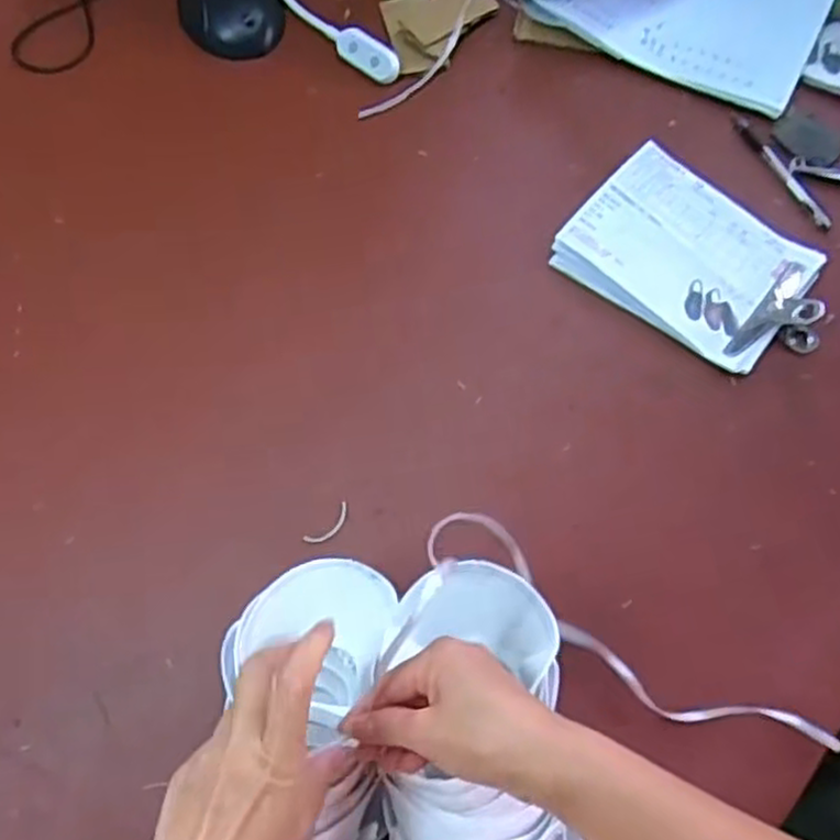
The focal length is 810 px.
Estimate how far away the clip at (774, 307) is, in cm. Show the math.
Opposite edges: (797, 263), (733, 355)
Physical span ≈ 10.1 cm
Span in the image = √((797 - 733)² + (355 - 263)²) = 112 px
Depth = focal length × physical span / span in the image = 810 × 10.1 / 112 = 73.0 cm
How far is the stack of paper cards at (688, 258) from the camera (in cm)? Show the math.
Opposite edges: (598, 188), (805, 326)
Physical span ≈ 23.6 cm
Span in the image = √((805 - 598)² + (326 - 188)²) = 249 px
Depth = focal length × physical span / span in the image = 810 × 23.6 / 249 = 76.8 cm
